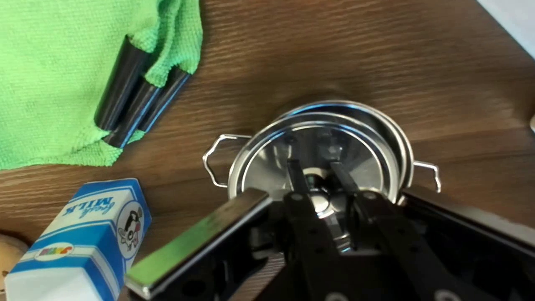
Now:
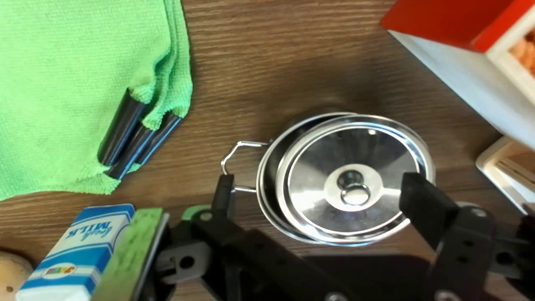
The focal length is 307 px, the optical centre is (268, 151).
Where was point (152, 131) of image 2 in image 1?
[157, 88]
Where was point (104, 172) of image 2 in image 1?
[103, 139]
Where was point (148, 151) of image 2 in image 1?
[152, 114]
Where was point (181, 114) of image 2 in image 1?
[190, 70]
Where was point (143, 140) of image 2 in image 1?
[147, 99]
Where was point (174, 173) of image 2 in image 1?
[183, 142]
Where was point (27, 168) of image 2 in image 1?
[16, 137]
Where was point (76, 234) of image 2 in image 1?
[74, 211]
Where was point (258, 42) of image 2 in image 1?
out of view
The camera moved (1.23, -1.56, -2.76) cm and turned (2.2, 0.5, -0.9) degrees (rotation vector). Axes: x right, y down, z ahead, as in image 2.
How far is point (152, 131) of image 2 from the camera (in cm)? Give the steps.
In image 1: (157, 88)
Lens distortion: small
With the camera's turn undone = (157, 88) rotated by (-2.2, -0.5, 0.9) degrees = (156, 98)
Parallax in y = 98 - 131 = -33 px
Pixels from centre = 98 - 151 = -53 px
Depth = (focal length · move down - pixels from centre · move ahead) / parallax = (307 · (-1.56) - (-53) · (-2.76)) / (-33) = (-478.92 - 146.28) / (-33) = -625.2 / (-33) = 18.9 cm
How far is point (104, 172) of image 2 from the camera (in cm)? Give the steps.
In image 1: (103, 139)
Lens distortion: small
With the camera's turn undone = (103, 139) rotated by (-2.2, -0.5, 0.9) degrees = (100, 148)
Parallax in y = 148 - 172 = -24 px
Pixels from centre = 148 - 151 = -3 px
Depth = (focal length · move down - pixels from centre · move ahead) / parallax = (307 · (-1.56) - (-3) · (-2.76)) / (-24) = (-478.92 - 8.28) / (-24) = -487.2 / (-24) = 20.3 cm
